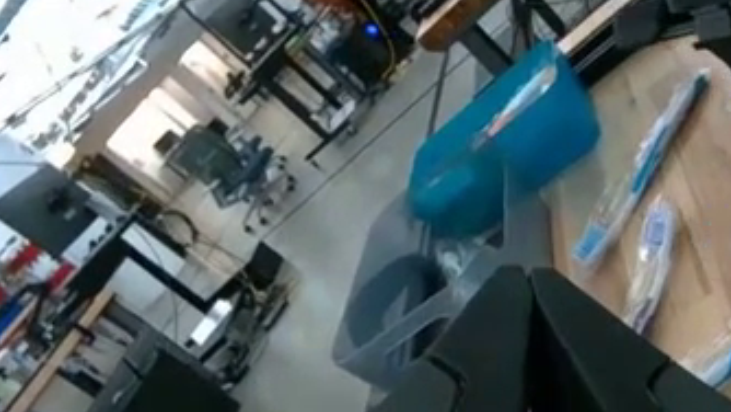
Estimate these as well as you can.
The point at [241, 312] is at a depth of 417.6 cm.
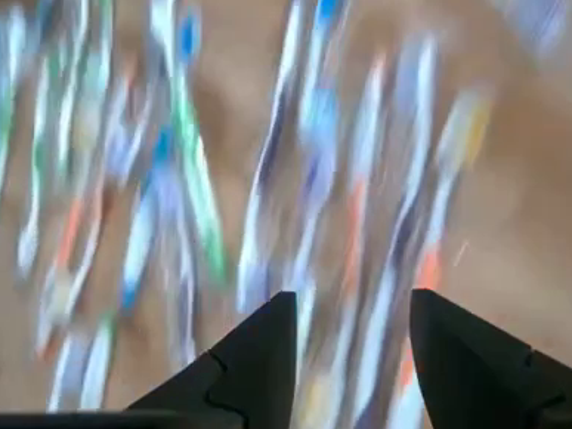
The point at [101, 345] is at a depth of 30.8 cm.
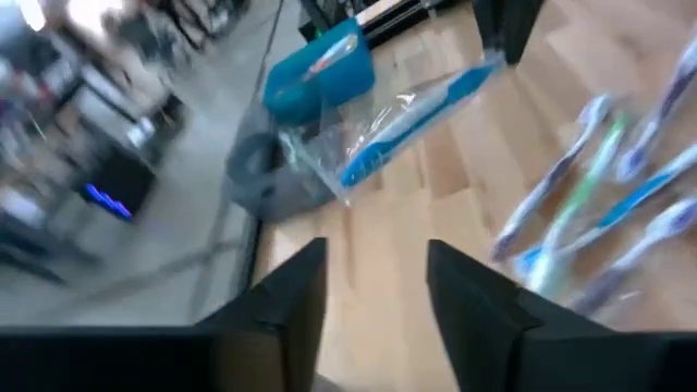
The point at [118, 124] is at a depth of 370.5 cm.
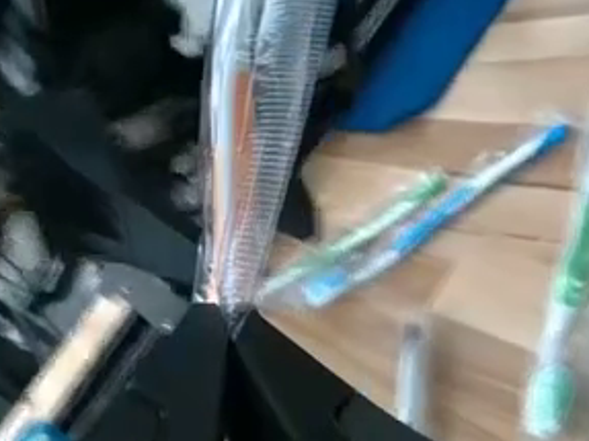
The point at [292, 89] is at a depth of 11.1 cm.
